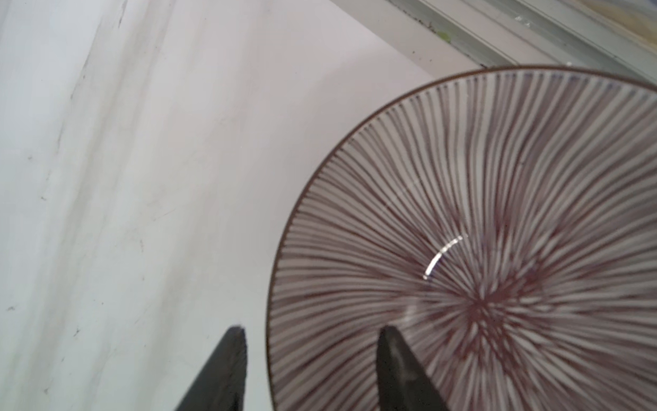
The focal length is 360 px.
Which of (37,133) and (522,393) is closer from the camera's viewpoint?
(522,393)

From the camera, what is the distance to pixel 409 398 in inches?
2.99

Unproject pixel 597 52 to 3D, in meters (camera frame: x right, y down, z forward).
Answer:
(0.129, -0.069, 0.169)

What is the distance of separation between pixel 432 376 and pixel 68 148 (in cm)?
19.8

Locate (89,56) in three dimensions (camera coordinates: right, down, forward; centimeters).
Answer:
(-13.4, -7.7, 18.1)

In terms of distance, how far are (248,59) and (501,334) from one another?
5.51 inches

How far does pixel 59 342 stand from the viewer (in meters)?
0.177

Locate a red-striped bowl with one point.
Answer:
[555, 283]

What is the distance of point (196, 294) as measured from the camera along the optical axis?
0.160m

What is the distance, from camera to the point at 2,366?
185 millimetres

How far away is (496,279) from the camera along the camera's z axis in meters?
0.120

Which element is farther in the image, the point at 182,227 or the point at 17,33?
the point at 17,33

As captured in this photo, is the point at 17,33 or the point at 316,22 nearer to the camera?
the point at 316,22

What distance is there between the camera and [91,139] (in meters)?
0.178

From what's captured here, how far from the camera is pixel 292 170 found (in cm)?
15.1

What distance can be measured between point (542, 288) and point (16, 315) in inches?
9.33

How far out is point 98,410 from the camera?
17.0cm
